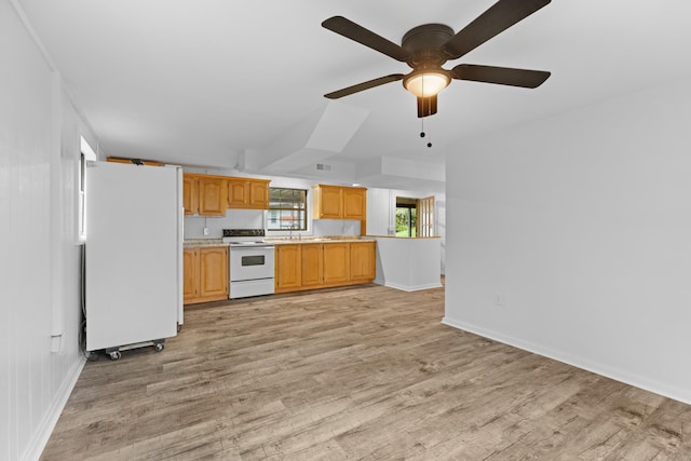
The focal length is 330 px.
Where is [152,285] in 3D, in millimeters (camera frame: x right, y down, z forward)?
(-1811, 518, 3129)

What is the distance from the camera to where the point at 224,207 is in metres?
5.70

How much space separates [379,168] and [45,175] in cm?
426

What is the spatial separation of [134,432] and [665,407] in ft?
11.4

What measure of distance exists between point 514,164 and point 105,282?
4088mm

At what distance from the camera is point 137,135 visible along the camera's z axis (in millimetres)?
4168

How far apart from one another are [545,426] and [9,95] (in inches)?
133

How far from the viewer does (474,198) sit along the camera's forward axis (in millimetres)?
3896

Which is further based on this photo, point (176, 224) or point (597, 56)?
point (176, 224)

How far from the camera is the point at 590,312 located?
116 inches

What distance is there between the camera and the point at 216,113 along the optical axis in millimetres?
3393

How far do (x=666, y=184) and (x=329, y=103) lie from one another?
276 centimetres

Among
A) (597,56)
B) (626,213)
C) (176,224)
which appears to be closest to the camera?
(597,56)

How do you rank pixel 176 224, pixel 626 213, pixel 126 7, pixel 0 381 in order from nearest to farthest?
pixel 0 381 < pixel 126 7 < pixel 626 213 < pixel 176 224

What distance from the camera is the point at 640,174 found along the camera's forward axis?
8.73ft

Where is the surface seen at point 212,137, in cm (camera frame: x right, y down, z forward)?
(-172, -120, 429)

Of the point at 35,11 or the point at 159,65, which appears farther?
the point at 159,65

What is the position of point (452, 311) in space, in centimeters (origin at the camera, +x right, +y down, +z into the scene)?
(134, 101, 414)

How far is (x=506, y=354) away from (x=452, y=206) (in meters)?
1.78

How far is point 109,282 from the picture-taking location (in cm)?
294

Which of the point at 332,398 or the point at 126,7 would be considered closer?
the point at 126,7

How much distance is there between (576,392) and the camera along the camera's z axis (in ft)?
8.09

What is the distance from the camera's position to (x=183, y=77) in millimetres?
2537
